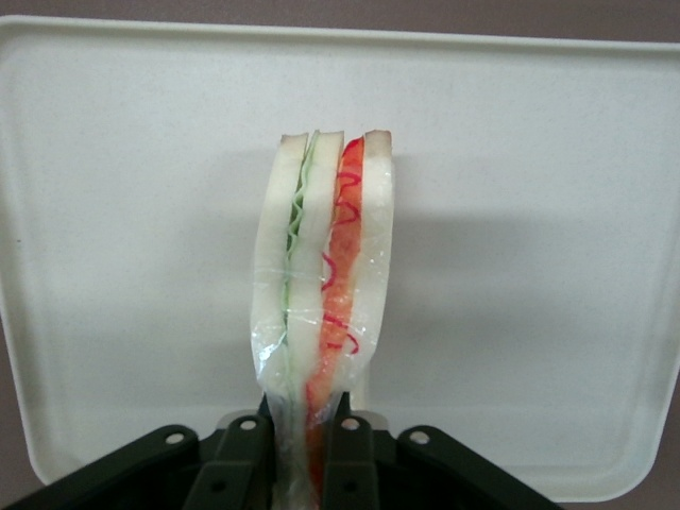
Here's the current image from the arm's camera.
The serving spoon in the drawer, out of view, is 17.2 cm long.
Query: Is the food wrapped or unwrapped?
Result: Wrapped in clear plastic
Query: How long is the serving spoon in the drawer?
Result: The serving spoon in the drawer is 17.2 cm long.
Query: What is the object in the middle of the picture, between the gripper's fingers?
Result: It is a sandwich in clear plastic wrap.
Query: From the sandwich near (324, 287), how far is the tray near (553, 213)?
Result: Straight line: 155 millimeters.
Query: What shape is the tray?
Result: Rectangular with rounded corners
